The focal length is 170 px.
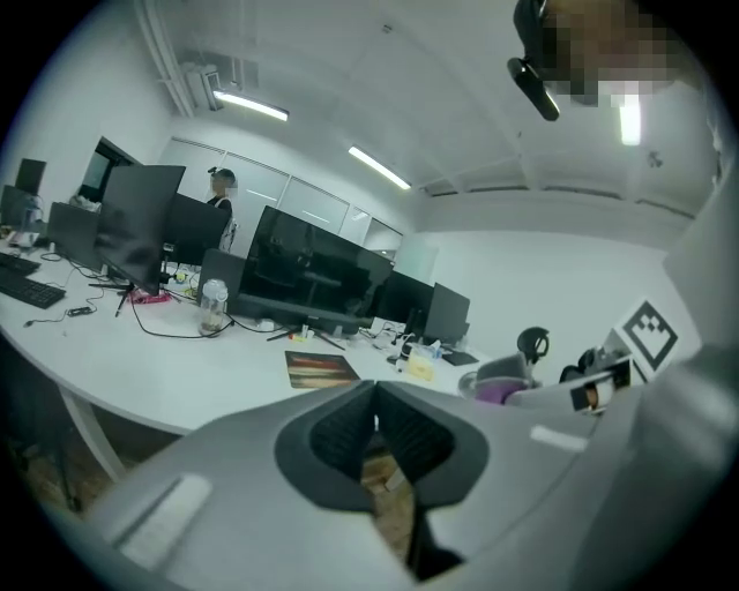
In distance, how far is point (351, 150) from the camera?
7.197 feet

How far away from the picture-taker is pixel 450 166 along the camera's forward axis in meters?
2.634

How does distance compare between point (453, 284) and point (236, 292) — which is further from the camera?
point (453, 284)

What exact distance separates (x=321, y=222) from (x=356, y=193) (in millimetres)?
930

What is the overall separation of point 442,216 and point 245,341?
13.377 feet

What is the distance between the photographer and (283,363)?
495 mm

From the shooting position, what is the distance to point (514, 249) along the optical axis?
2242 mm

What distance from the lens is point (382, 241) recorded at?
3771mm

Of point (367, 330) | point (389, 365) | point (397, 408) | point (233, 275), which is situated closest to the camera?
point (397, 408)

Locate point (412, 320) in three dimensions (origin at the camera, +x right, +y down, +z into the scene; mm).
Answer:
(281, 180, 1215)

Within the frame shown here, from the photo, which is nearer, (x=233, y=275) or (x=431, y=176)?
(x=233, y=275)

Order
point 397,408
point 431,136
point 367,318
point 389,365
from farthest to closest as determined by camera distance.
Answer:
point 431,136, point 367,318, point 389,365, point 397,408

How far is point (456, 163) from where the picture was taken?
2.495m

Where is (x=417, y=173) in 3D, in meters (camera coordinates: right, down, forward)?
(0.917, -2.536, 3.147)

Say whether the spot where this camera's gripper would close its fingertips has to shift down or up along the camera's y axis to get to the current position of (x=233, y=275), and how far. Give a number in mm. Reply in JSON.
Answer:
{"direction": "up", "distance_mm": 133}

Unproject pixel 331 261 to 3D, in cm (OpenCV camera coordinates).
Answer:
(-17.1, -13.9, 70.1)

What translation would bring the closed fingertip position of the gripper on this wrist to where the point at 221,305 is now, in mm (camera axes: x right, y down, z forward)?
(-484, -21, 333)

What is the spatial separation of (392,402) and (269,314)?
791 millimetres

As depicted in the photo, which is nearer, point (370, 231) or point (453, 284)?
point (453, 284)

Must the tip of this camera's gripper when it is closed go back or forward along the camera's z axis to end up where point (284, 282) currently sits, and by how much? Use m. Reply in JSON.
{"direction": "forward", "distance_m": 0.514}

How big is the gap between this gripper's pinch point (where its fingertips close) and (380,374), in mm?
590

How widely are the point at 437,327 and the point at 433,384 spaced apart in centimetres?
54.3

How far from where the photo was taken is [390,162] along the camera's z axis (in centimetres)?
303.4

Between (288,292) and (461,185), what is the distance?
4.032 m

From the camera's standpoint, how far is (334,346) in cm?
75.9

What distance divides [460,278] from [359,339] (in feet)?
8.306

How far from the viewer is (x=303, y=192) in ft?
8.781
